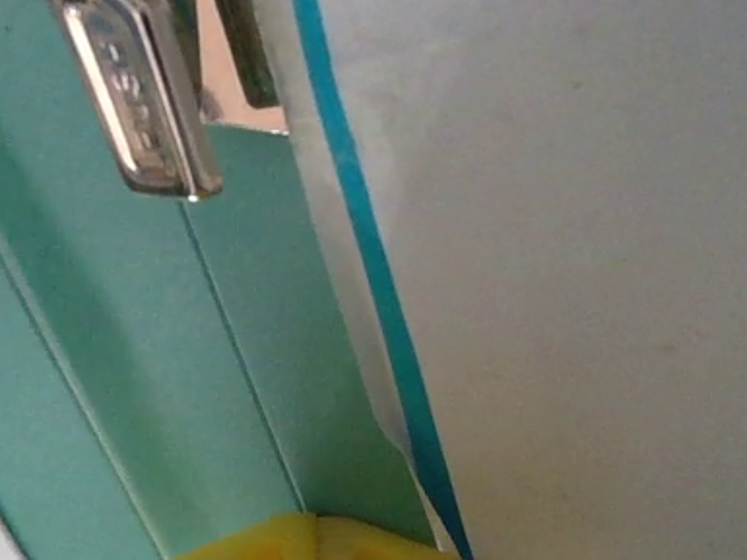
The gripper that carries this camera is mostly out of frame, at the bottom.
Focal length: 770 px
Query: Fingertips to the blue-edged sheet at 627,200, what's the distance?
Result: about 6.3 cm
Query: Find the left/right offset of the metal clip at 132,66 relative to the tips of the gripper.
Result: 1.3 cm to the left
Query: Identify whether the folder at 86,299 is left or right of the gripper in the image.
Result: left
